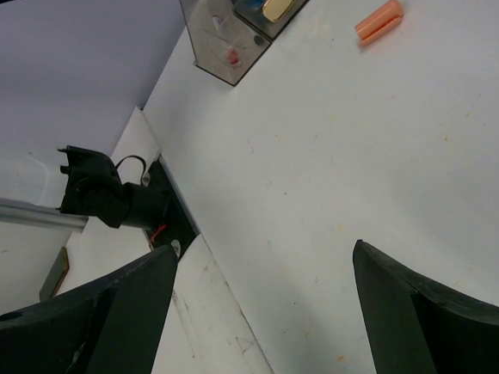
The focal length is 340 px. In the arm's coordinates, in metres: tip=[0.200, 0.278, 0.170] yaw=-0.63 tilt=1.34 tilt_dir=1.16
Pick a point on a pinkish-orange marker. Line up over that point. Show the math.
Pinkish-orange marker: pixel (386, 18)
Going straight down, the gripper lands at: (406, 285)
Offset right in the picture ≈ 0.030 m, ignoring height (the point only appears left of the landing spot because of the viewpoint)
Offset up in the picture ≈ 0.220 m
Picture right, in the arm's axes = (cos(yaw), sin(yaw)) = (cos(-0.63), sin(-0.63)) = (0.808, -0.589)
Picture up, in the arm's axes = (-sin(yaw), cos(yaw)) = (0.589, 0.808)
Move = offset right · picture right + offset up · picture up = 0.030 · (0.808, -0.589) + 0.220 · (0.589, 0.808) = (0.154, 0.160) m
Goal = tip + move = (0.200, 0.278) + (0.154, 0.160) = (0.354, 0.438) m
Length of the move = √(0.154² + 0.160²) = 0.222 m
Already lined up (within 0.02 m)? 0.222 ≥ 0.02, so no
